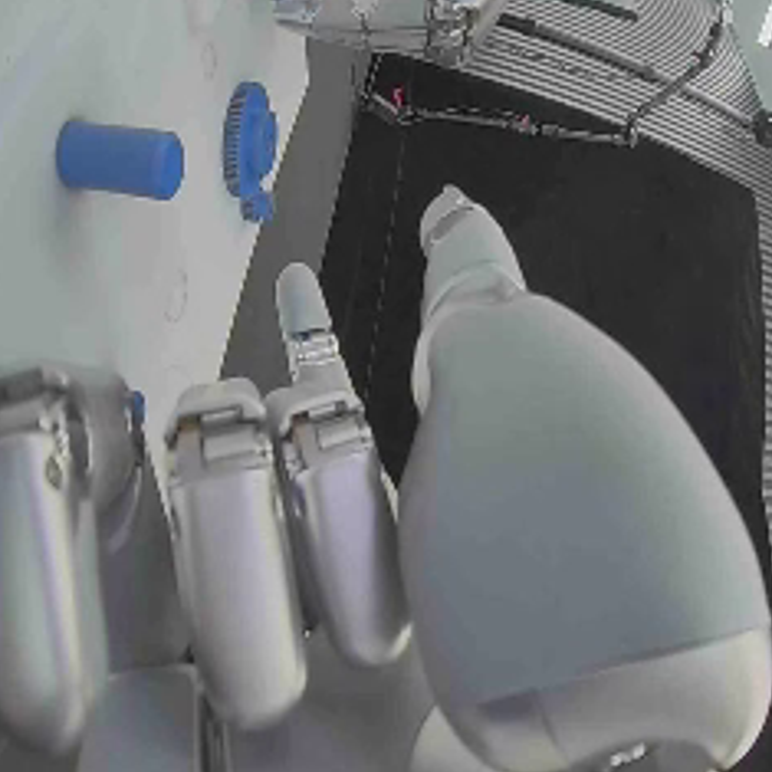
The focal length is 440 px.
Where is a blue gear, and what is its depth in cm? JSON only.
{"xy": [251, 126], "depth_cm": 24.7}
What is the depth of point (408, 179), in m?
1.079
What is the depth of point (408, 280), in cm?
102.0
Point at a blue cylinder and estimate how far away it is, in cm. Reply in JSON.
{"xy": [116, 159], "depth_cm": 9.8}
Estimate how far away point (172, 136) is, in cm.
10.3
